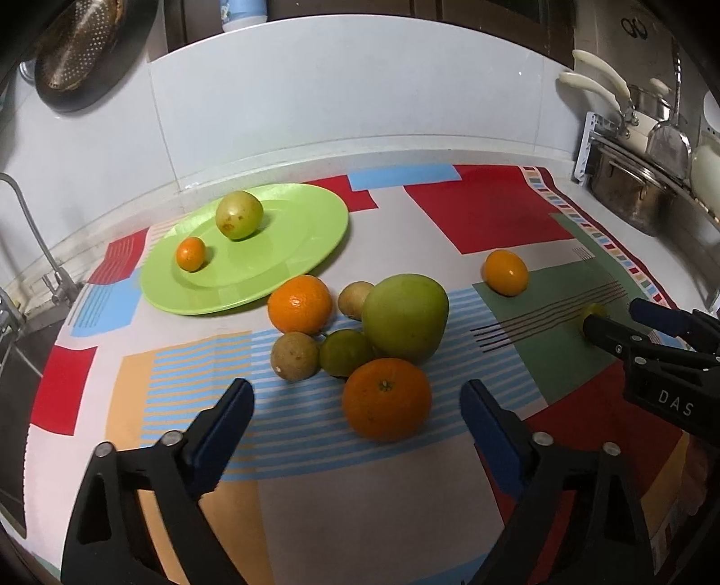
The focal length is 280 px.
* **the spot at column 172, row 491 camera distance (cm):** 4.3
* **less depth (the spot at column 310, row 209 vs the spot at column 545, row 437):** spot at column 545, row 437
* **depth of the spot at column 362, row 407 (cm):** 11.3
* **distant one of the spot at column 464, row 501, the spot at column 316, row 438:** spot at column 316, row 438
* **distance from camera to the spot at column 256, row 217 (cm):** 24.5
